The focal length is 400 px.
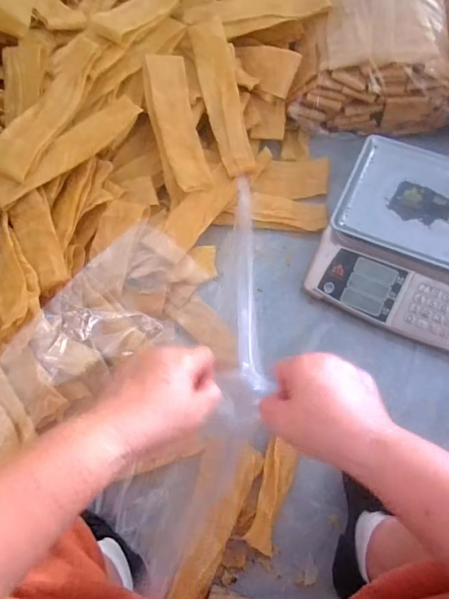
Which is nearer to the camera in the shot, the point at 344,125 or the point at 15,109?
the point at 15,109

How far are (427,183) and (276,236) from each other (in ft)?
0.985

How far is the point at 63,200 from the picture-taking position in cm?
75.6

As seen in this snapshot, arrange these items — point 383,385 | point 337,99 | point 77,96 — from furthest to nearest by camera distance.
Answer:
point 337,99, point 77,96, point 383,385

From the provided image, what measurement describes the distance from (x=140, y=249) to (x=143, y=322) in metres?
0.142

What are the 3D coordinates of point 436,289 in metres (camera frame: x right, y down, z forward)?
(0.370, -0.017, 0.693)

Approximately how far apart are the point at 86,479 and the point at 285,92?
854 millimetres

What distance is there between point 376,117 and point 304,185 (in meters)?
0.223

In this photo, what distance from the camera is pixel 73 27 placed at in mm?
802

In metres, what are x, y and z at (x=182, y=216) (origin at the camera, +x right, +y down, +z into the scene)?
(-0.081, -0.161, 0.774)

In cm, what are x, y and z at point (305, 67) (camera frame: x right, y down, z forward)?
(17.9, -51.1, 87.5)

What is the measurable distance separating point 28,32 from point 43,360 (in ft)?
2.147

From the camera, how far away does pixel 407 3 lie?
2.596ft

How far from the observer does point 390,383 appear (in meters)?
0.711

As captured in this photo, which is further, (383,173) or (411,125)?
(411,125)

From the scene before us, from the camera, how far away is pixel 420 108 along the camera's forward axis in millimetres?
842

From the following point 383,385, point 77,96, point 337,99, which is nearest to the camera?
point 383,385

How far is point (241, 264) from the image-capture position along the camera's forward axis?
31.89 inches

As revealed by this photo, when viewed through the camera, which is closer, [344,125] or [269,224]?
[269,224]

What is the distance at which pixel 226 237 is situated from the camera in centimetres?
82.1

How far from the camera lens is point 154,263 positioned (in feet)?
2.463

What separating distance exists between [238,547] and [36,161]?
2.432 feet

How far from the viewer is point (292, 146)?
2.986ft
